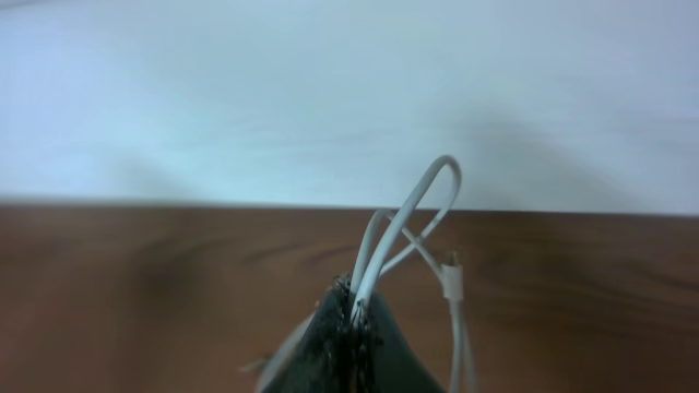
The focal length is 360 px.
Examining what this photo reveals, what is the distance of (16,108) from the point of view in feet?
1.595

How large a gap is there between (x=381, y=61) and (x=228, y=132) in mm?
221

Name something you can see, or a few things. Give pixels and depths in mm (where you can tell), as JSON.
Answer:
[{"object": "white wall", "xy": [329, 99], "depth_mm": 388}, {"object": "white cable", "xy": [410, 223]}]

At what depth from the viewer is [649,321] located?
0.374 metres

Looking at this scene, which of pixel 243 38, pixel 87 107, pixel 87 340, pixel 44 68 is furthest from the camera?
pixel 87 340

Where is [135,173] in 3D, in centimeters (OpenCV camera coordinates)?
(-33.5, -3.5, 56.0)

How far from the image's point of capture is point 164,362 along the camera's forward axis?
45.9 centimetres

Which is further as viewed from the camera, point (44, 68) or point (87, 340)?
point (87, 340)

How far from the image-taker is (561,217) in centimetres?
46.8

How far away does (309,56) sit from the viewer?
0.351 metres

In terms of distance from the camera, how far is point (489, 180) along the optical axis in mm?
450

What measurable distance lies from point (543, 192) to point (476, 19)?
25.5cm

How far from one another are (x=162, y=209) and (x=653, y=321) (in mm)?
722

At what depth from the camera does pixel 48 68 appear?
41.6 cm

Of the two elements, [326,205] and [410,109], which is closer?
[410,109]

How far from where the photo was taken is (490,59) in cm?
32.5

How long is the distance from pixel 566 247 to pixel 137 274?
624 millimetres

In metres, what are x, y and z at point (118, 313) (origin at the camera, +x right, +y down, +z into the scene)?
(-0.339, 0.177, 0.522)
